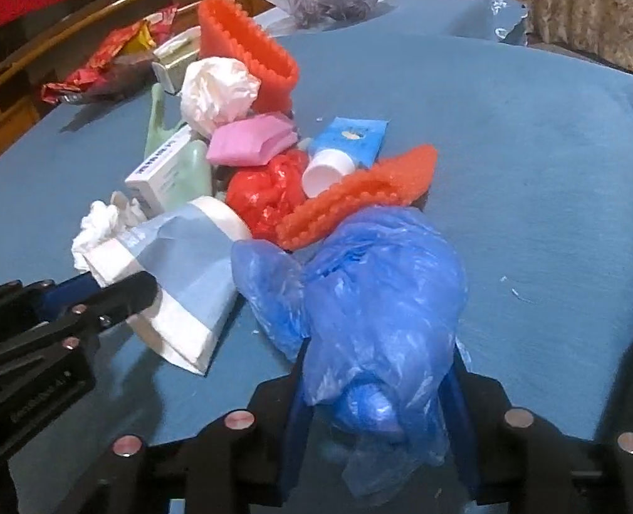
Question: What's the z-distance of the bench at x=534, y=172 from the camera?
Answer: 232 mm

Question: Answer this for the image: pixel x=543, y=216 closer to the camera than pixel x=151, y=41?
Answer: yes

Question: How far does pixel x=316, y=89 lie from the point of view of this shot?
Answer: 395 mm

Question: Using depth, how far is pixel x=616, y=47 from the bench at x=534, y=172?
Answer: 2056 mm

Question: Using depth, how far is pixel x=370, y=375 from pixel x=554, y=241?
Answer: 162 mm

